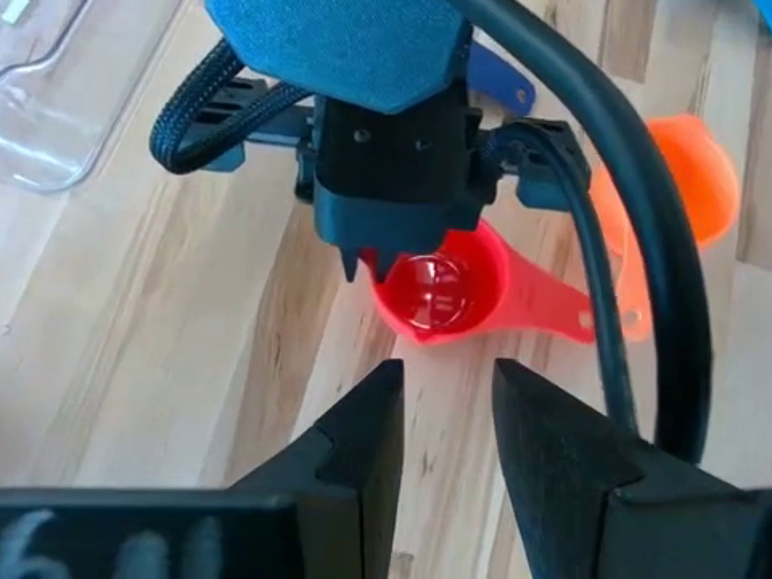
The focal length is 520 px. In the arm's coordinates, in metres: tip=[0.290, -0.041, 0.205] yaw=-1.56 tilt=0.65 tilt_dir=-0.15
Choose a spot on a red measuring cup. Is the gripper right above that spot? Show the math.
Red measuring cup: at (470, 290)
Spot straight below the gripper: (384, 427)
Offset right in the picture ≈ 0.049 m
Offset up in the picture ≈ 0.078 m
Picture right, in the arm's axes = (cos(yaw), sin(yaw)) = (cos(-1.56), sin(-1.56)) = (0.011, -1.000)
Picture up, in the arm's axes = (-sin(yaw), cos(yaw)) = (1.000, 0.011)
Move = offset right * picture right + offset up * picture up = 0.049 * (0.011, -1.000) + 0.078 * (1.000, 0.011) = (0.079, -0.048) m
New position = tip + move = (0.290, -0.041) + (0.079, -0.048) = (0.369, -0.089) m
Distance to move = sqrt(0.079^2 + (-0.048)^2) = 0.092 m
Lined up (within 0.02 m)? 0.092 >= 0.02, so no
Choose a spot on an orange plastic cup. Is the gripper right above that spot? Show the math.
Orange plastic cup: at (698, 161)
Spot straight below the gripper: (384, 427)
Offset right in the picture ≈ 0.200 m
Offset up in the picture ≈ 0.165 m
Picture right, in the arm's axes = (cos(yaw), sin(yaw)) = (cos(-1.56), sin(-1.56)) = (0.011, -1.000)
Picture up, in the arm's axes = (-sin(yaw), cos(yaw)) = (1.000, 0.011)
Move = offset right * picture right + offset up * picture up = 0.200 * (0.011, -1.000) + 0.165 * (1.000, 0.011) = (0.167, -0.198) m
New position = tip + move = (0.290, -0.041) + (0.167, -0.198) = (0.457, -0.239) m
Distance to move = sqrt(0.167^2 + (-0.198)^2) = 0.259 m
Lined up (within 0.02 m)? 0.259 >= 0.02, so no
